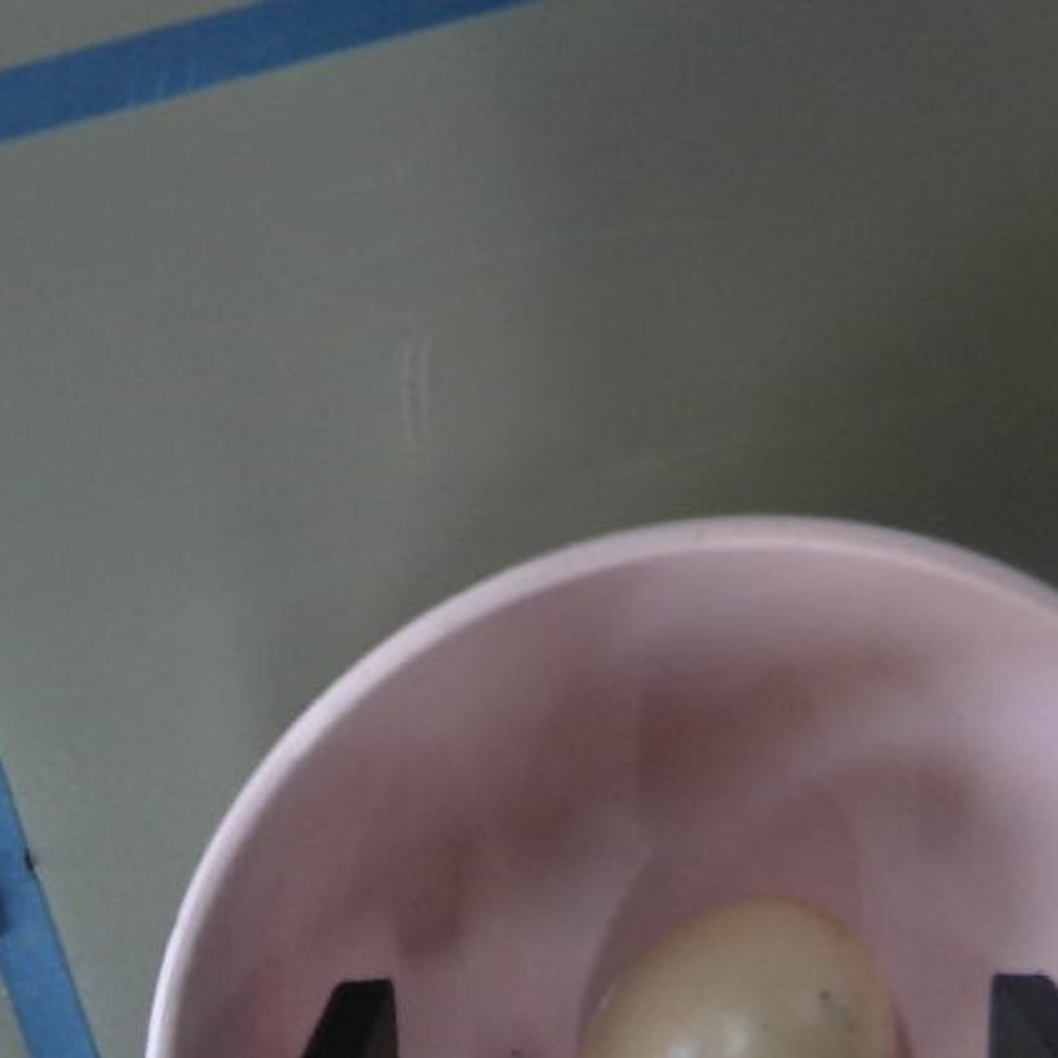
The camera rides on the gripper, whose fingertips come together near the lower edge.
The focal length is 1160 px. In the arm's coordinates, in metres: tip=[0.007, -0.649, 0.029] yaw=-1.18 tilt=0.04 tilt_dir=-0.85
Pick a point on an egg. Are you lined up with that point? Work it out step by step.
Egg: at (738, 1054)
Spot straight below the gripper: (688, 1022)
Gap right in the image ~ 0.004 m
Gap up in the image ~ 0.000 m
Image right, in the arm's axes = (cos(yaw), sin(yaw)) = (cos(-1.18), sin(-1.18)) = (0.381, -0.925)
Image up, in the arm's axes = (-sin(yaw), cos(yaw)) = (0.925, 0.381)
Move = gap right * image right + gap up * image up = 0.004 * (0.381, -0.925) + 0.000 * (0.925, 0.381) = (0.002, -0.004) m
Goal = tip + move = (0.007, -0.649) + (0.002, -0.004) = (0.009, -0.653) m
Distance to move = sqrt(0.002**2 + (-0.004)**2) = 0.004 m
Lined up (within 0.02 m)? 0.004 < 0.02, so yes
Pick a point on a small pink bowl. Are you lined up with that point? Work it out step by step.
Small pink bowl: at (419, 750)
Spot straight below the gripper: (688, 1022)
Gap right in the image ~ -0.035 m
Gap up in the image ~ 0.041 m
Image right, in the arm's axes = (cos(yaw), sin(yaw)) = (cos(-1.18), sin(-1.18)) = (0.381, -0.925)
Image up, in the arm's axes = (-sin(yaw), cos(yaw)) = (0.925, 0.381)
Move = gap right * image right + gap up * image up = -0.035 * (0.381, -0.925) + 0.041 * (0.925, 0.381) = (0.025, 0.048) m
Goal = tip + move = (0.007, -0.649) + (0.025, 0.048) = (0.032, -0.601) m
Distance to move = sqrt(0.025**2 + 0.048**2) = 0.054 m
Lined up (within 0.02 m)? 0.054 >= 0.02, so no
